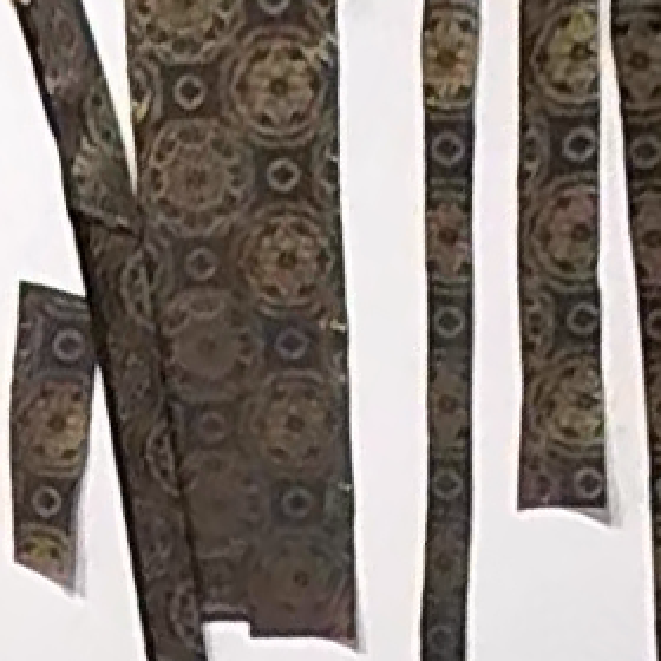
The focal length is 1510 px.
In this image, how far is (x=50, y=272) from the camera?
0.88 m

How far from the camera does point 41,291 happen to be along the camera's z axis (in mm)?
877

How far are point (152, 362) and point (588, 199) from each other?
0.26 metres

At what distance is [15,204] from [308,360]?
0.628 feet

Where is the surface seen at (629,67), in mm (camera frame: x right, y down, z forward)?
(163, -143, 863)

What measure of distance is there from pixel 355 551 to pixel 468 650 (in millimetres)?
91

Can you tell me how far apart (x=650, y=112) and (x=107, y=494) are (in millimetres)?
380

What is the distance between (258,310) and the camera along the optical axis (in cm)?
88.0

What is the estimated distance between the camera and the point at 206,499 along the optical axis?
35.33 inches

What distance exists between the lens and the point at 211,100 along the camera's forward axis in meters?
0.87

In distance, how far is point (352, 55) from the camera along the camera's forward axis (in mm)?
867

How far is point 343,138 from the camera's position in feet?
2.85

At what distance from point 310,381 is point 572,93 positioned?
21.7 cm

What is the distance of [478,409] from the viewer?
0.89m

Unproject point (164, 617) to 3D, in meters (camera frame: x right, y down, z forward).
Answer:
(-0.100, 0.173, 0.900)

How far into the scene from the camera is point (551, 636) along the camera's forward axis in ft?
2.96

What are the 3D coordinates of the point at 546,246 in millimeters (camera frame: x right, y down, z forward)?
(122, -46, 875)

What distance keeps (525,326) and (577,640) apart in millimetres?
189
